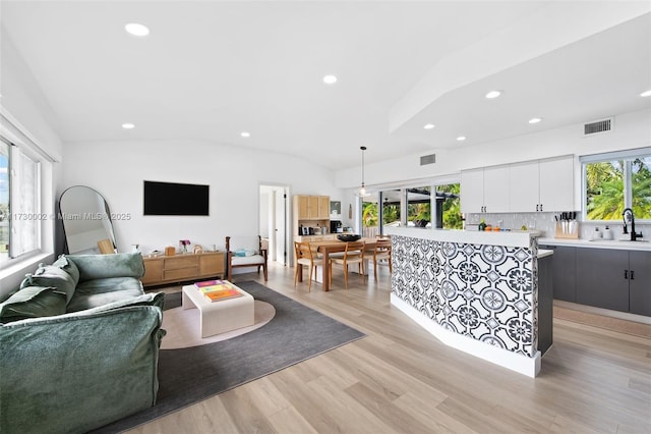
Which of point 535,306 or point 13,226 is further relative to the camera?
point 13,226

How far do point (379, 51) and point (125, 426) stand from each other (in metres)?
3.48

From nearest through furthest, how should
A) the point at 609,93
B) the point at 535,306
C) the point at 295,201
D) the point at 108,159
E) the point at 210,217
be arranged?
the point at 535,306 < the point at 609,93 < the point at 108,159 < the point at 210,217 < the point at 295,201

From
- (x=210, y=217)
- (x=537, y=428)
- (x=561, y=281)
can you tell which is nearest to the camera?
(x=537, y=428)

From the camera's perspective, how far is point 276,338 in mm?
2938

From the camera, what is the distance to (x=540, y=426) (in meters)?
1.70

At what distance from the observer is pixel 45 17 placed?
2.01 m

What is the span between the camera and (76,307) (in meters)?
2.67

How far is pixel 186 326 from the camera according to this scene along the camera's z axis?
329cm

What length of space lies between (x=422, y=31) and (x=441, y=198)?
427 centimetres

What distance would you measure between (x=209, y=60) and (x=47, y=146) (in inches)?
100

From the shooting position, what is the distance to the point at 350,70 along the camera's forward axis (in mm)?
2994

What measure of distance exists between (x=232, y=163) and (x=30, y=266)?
3.78m

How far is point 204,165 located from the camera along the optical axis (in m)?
5.84

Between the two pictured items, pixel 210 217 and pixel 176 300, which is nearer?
pixel 176 300

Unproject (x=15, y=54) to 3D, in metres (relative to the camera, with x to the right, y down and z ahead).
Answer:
(-2.57, -1.35, 2.33)

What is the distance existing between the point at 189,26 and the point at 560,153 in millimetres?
4853

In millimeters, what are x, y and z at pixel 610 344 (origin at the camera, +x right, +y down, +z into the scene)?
(2791, 1249, 2742)

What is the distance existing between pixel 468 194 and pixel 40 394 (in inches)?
224

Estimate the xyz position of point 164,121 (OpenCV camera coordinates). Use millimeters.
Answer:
(-2532, -1493, 4402)

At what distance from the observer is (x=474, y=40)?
2.49 meters

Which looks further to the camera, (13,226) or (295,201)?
(295,201)

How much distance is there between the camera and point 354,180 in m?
7.63
